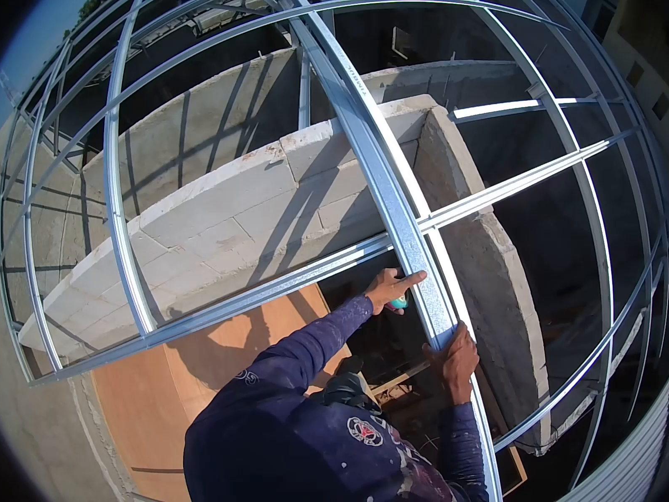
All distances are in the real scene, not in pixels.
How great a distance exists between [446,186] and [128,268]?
1.297 meters

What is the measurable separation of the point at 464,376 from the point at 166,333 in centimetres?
82.9

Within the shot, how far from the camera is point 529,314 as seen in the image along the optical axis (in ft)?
2.519

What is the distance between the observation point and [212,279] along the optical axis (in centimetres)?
127.0

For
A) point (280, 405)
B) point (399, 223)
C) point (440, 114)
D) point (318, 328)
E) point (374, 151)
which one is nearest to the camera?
point (280, 405)

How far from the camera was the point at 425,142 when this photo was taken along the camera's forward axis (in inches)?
37.33

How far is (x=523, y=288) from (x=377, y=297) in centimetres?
69.2

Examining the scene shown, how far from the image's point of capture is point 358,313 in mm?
488

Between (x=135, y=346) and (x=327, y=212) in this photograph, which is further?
(x=327, y=212)

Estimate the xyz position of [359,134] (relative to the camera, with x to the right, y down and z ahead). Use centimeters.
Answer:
(7.3, -35.4, 72.3)

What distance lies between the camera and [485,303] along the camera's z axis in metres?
1.043

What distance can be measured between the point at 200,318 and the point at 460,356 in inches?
26.95

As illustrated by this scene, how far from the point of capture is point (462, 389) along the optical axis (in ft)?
1.299

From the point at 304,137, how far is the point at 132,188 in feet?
11.538

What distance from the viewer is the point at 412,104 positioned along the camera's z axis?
813 millimetres

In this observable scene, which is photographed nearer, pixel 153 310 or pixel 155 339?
pixel 155 339

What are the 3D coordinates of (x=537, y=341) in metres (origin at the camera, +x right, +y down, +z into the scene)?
(0.822, 0.380, 0.755)

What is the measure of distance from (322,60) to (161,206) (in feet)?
2.929

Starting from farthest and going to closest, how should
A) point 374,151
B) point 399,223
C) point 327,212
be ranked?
point 327,212 > point 374,151 > point 399,223

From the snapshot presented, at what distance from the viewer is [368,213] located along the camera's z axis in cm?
132.3

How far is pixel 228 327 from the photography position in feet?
4.800

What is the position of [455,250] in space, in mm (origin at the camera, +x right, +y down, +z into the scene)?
(590, 1, 1160)

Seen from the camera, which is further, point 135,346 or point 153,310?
point 153,310
